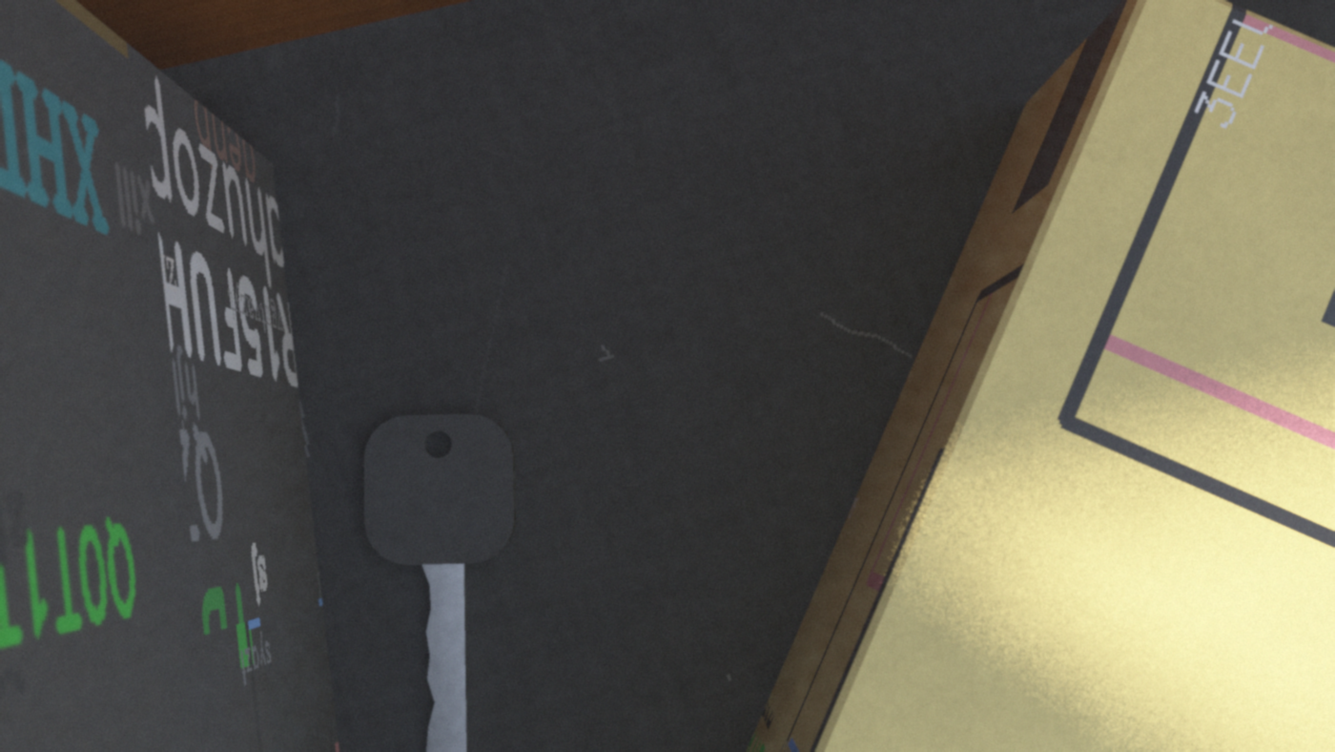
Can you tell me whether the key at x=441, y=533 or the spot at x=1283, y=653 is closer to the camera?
That would be the spot at x=1283, y=653.
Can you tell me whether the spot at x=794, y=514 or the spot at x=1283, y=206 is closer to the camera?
That would be the spot at x=1283, y=206.
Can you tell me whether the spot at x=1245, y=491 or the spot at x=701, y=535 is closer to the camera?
That would be the spot at x=1245, y=491.
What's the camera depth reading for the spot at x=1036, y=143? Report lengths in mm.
The depth is 217 mm.
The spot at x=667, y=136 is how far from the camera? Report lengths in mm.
About 250 mm.
